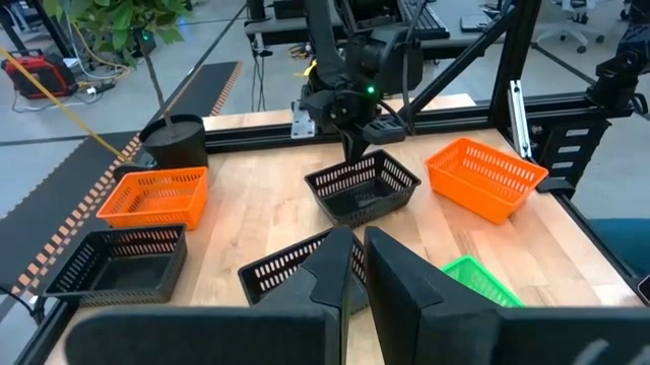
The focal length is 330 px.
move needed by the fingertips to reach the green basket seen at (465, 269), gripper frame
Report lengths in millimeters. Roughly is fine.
Right: 155 millimeters, down: 174 millimeters, forward: 241 millimeters.

